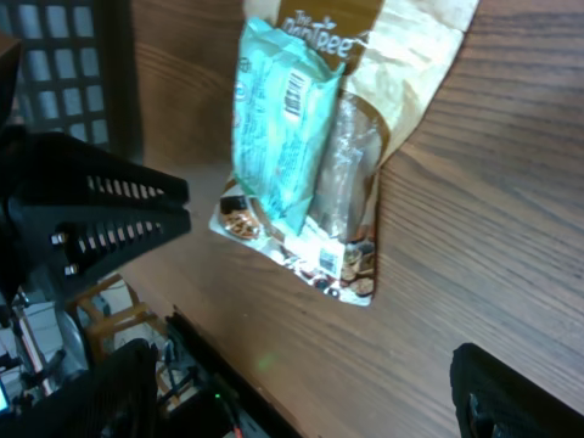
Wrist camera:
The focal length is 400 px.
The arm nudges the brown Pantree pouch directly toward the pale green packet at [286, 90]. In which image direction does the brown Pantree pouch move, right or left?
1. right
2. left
2
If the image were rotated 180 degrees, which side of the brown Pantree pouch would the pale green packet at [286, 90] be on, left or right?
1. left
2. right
2
